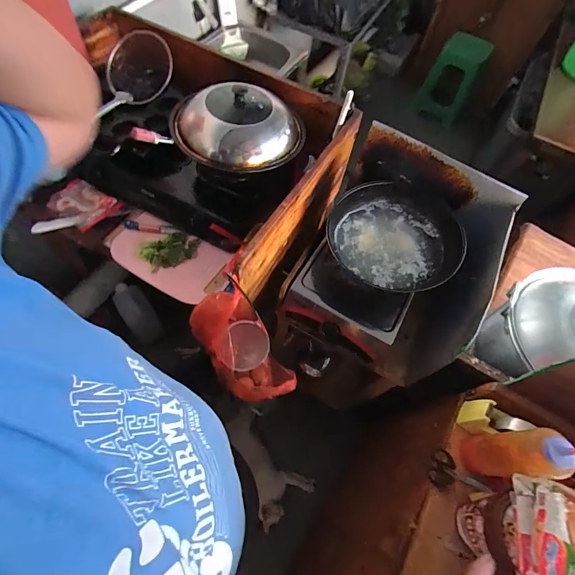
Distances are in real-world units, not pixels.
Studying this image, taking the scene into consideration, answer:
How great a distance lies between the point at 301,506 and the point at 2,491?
1.37 meters

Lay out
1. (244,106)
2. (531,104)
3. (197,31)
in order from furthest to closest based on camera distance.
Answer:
(531,104) > (197,31) > (244,106)

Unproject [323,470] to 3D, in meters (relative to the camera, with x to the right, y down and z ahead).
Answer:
(0.141, 0.727, 1.342)

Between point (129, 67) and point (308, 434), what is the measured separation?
143.9 cm

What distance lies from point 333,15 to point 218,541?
2.01 metres

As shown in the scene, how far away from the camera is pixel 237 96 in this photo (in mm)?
779

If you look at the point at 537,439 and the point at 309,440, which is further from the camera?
the point at 309,440

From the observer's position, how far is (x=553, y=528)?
467 millimetres

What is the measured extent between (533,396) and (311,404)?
0.92 m

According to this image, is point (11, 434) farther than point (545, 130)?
No

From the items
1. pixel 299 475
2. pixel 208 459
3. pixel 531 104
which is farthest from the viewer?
pixel 531 104

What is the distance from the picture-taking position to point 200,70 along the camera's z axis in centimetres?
103.3

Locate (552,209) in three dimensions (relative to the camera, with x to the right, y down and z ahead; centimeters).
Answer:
(144.6, -42.7, 185.0)

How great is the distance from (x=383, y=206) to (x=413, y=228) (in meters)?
0.10

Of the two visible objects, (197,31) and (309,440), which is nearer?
(309,440)

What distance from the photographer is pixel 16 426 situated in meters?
0.20

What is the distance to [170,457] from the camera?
321 millimetres

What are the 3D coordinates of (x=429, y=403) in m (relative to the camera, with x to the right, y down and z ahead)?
(0.526, 0.432, 1.260)

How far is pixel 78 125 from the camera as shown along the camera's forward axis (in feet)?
1.04

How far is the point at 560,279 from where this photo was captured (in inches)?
29.39

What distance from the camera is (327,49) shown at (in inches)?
84.05

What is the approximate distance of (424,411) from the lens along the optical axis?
125.9cm

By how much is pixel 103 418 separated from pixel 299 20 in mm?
2091
